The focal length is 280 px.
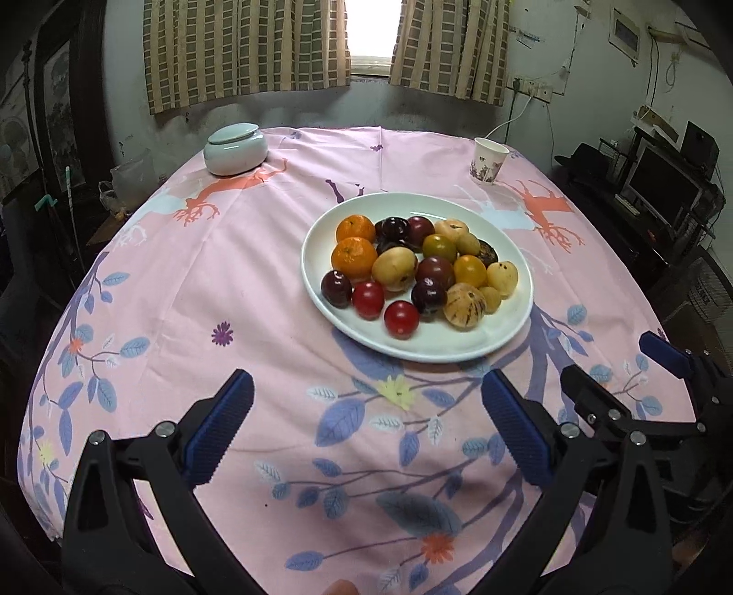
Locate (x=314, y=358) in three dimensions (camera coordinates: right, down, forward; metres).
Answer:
(-0.045, 0.058, 0.236)

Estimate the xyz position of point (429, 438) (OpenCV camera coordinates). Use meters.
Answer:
(0.048, 0.115, 0.194)

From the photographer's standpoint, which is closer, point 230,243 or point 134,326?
point 134,326

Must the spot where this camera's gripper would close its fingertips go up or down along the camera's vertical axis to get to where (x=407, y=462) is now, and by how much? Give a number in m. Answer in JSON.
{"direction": "down", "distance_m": 0.092}

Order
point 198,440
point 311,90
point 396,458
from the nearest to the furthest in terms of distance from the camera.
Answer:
point 198,440 → point 396,458 → point 311,90

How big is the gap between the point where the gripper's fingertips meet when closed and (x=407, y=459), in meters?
0.108

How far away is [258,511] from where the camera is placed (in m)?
0.145

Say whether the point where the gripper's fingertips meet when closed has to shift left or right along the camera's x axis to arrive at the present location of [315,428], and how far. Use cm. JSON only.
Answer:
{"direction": "left", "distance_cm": 3.9}

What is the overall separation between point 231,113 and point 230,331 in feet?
3.867

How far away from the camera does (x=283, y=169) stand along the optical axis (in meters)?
0.496

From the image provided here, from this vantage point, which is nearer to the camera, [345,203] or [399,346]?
[399,346]

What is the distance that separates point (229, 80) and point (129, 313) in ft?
3.628

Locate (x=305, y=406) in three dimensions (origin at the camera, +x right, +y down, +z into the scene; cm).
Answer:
(-4.9, 9.2, 20.7)

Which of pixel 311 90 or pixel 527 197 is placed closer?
pixel 527 197

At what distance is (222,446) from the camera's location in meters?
0.077

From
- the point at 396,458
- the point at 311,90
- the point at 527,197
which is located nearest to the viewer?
the point at 396,458

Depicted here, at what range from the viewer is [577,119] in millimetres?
917

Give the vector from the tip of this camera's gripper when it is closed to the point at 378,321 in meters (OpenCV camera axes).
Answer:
(0.011, -0.006, 0.132)

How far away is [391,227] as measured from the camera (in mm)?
319

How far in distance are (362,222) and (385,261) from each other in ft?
0.254

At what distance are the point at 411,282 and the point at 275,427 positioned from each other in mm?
177

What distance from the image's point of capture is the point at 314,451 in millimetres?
183

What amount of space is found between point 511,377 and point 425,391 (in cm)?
8.6

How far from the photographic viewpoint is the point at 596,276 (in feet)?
1.070

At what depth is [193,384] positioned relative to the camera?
0.208 m

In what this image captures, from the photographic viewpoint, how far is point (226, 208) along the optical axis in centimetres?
39.7

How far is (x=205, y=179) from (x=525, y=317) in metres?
0.593
